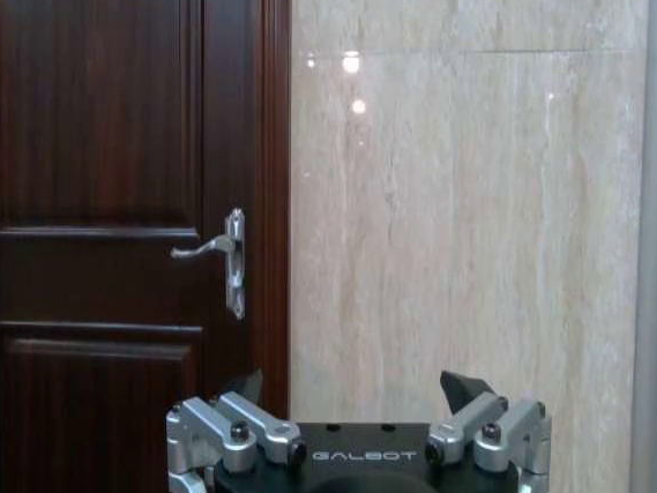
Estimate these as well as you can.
Operator: Is point (152, 361) more than 0.5 m from where the picture was taken?
Robot: Yes
Operator: Is point (0, 456) more remote from the camera than point (561, 34)?
Robot: Yes
Operator: What's the distance from my viewpoint to point (135, 252)?
Robot: 0.709 m
Operator: Let me know the depth of point (600, 230).
Robot: 0.539 m
